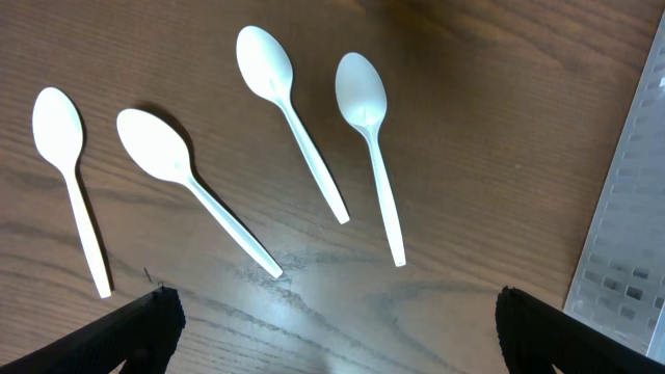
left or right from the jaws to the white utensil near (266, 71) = Left
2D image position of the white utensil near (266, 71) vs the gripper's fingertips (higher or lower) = Higher
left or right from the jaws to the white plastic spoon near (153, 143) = Left
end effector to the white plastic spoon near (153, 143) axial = 17 cm
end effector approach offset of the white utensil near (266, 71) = 20 cm
